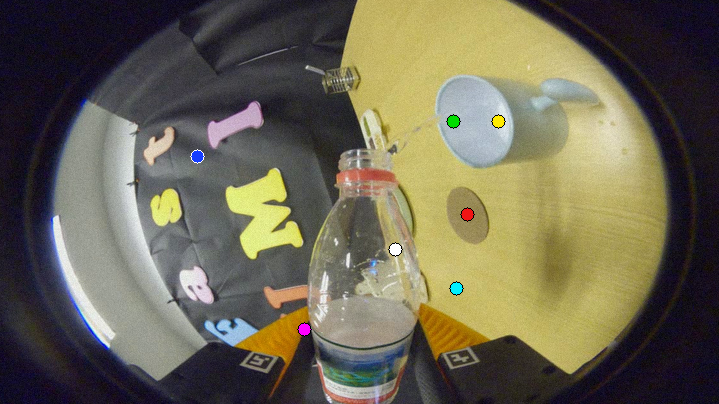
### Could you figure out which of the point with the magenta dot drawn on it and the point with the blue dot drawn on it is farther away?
the point with the blue dot drawn on it

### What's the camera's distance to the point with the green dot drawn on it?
around 16.6 cm

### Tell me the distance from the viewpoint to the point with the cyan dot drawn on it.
around 44.1 cm

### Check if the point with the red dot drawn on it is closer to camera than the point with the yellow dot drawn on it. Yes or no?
no

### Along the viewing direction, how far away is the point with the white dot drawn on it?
around 9.2 cm

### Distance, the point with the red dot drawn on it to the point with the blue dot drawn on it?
around 111.3 cm

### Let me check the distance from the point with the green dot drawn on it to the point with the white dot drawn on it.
around 14.9 cm

